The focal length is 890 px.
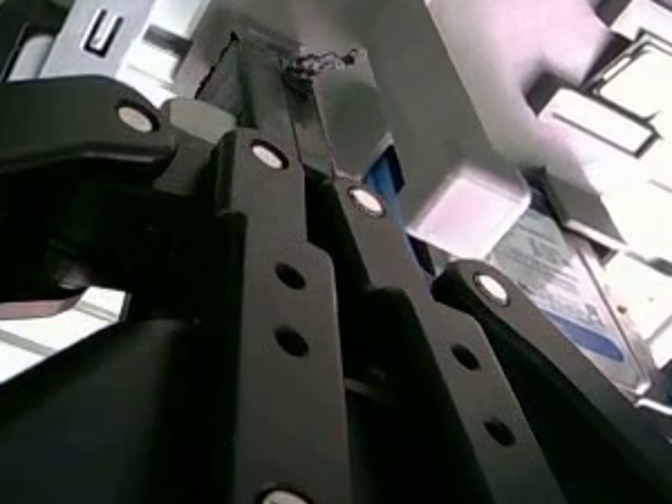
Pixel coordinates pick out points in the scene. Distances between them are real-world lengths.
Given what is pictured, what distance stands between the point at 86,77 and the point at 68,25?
0.081m

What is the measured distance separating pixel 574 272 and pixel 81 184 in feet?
0.982

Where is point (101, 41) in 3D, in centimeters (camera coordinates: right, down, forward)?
(-5.2, -4.7, 18.9)

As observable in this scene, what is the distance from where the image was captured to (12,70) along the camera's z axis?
193mm

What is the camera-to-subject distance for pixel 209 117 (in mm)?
133

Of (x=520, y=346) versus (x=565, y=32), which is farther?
(x=565, y=32)

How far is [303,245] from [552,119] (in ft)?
1.041

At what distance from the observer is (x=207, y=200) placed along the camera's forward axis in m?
0.113

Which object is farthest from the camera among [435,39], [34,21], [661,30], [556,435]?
[661,30]

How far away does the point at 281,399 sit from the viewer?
7.8cm

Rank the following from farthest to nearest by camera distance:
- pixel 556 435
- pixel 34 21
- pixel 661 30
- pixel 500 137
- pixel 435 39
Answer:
pixel 500 137 → pixel 661 30 → pixel 435 39 → pixel 34 21 → pixel 556 435

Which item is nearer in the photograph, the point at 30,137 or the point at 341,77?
the point at 30,137

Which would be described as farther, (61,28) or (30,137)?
(61,28)

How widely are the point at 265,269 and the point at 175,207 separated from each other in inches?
0.88

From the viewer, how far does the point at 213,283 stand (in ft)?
0.314

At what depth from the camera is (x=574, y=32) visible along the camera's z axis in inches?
15.15

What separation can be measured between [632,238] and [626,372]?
14.9cm

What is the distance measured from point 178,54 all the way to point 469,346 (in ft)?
0.989

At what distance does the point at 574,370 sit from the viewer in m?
0.118

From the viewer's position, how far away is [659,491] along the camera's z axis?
10.2cm

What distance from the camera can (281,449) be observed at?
0.073 meters

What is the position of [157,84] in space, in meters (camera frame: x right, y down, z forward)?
(-0.079, -0.075, 0.384)

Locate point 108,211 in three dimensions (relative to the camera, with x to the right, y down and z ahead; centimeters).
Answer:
(-2.8, -0.5, 10.7)
